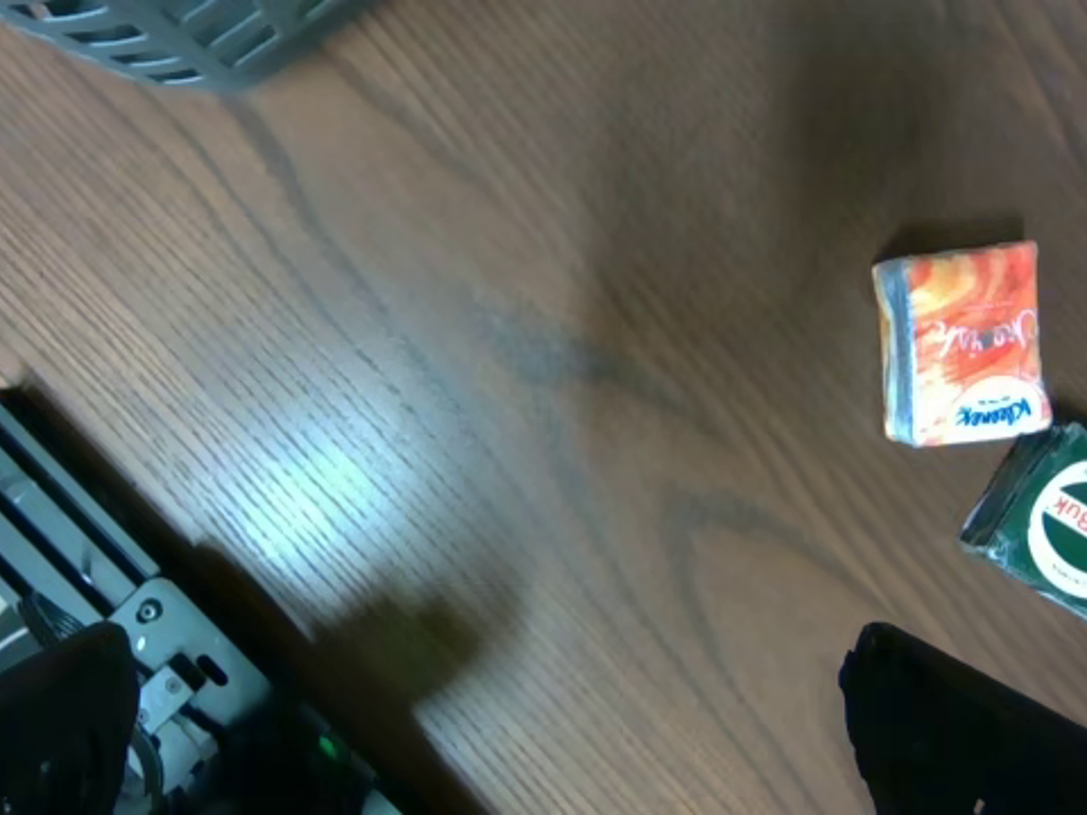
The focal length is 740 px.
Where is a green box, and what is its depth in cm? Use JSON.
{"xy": [1083, 519], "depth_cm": 28.2}
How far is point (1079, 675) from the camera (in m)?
0.311
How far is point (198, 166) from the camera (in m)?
0.311
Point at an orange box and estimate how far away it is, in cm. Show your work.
Location: (959, 297)
Endpoints: (953, 253), (969, 440)
Size in pixels = sqrt((969 - 953)^2 + (440 - 253)^2) = 188 px
Real size ≈ 7.1 cm
Depth = focal length * real size / size in pixels = 740 * 7.1 / 188 = 27.9 cm
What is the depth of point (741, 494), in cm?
31.1
